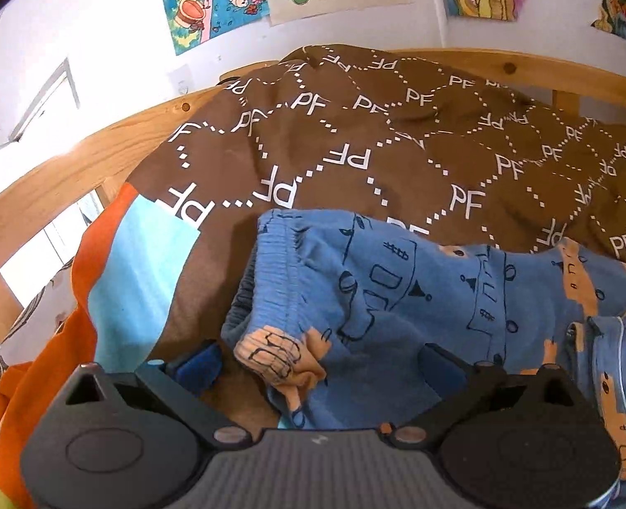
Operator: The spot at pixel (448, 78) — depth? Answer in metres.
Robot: 0.309 m or so.
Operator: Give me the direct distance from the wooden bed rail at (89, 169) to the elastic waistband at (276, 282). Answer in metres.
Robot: About 0.229 m, straight-line.
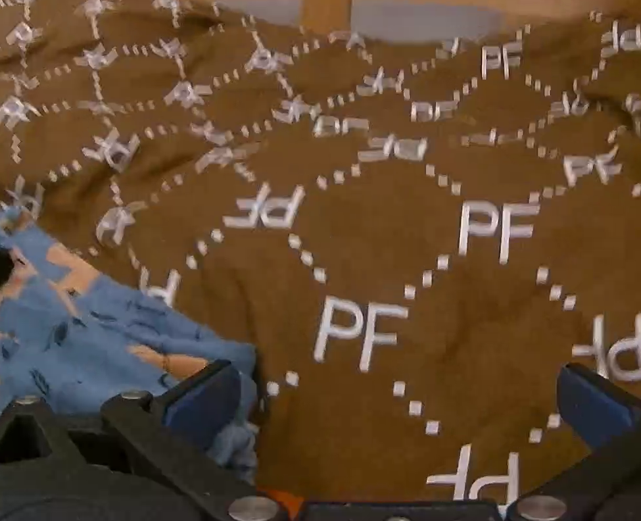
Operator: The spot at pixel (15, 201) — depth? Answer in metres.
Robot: 0.284 m or so.
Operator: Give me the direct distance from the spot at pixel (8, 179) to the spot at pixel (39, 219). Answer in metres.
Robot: About 0.042 m, straight-line.
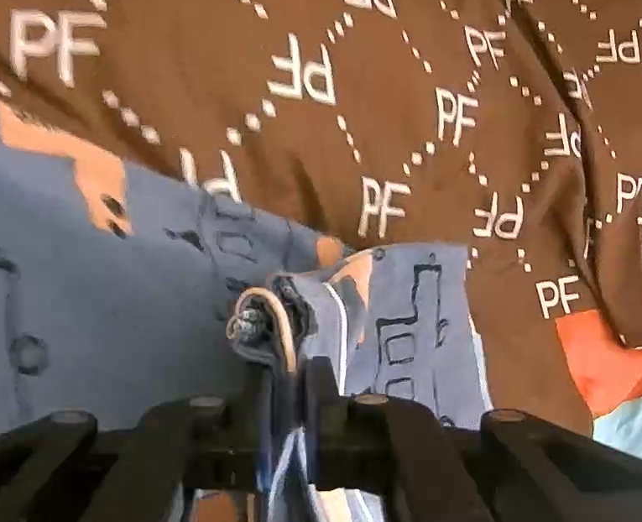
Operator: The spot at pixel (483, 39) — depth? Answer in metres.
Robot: 0.348 m or so.
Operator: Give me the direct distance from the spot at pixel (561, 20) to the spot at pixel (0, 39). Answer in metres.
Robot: About 0.351 m, straight-line.
